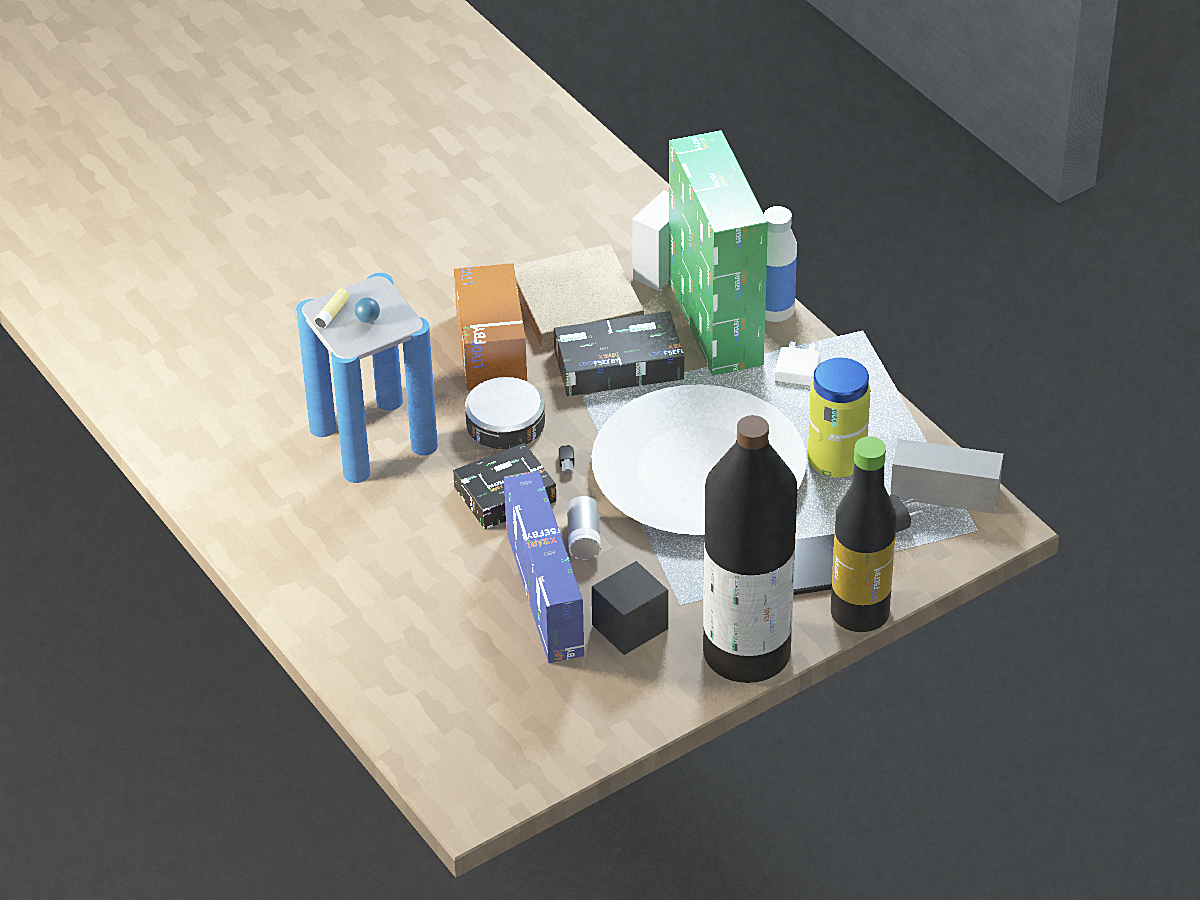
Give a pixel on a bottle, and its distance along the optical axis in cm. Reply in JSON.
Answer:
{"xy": [780, 265], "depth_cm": 342.9}

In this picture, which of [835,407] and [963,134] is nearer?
[835,407]

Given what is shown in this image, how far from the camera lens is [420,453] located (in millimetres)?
3340

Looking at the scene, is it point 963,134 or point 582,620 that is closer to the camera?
point 582,620

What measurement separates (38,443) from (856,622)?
1.854 m

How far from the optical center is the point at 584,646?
3.141 metres

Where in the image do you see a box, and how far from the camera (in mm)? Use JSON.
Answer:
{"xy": [574, 291], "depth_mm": 3492}

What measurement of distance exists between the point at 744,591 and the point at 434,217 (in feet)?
2.645

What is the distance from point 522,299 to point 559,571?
1.621 ft

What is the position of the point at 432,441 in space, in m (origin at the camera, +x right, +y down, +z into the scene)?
(-0.179, -0.009, 3.333)

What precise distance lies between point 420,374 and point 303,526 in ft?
0.659

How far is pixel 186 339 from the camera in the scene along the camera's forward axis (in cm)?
348.0

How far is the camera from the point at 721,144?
3.385 metres

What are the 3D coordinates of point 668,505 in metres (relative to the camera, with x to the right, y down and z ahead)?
(0.072, 0.058, 3.276)

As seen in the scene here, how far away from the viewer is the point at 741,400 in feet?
11.062

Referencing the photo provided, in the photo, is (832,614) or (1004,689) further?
(1004,689)

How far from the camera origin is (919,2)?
5085mm

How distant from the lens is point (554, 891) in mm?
4020

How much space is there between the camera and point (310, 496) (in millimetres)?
3300
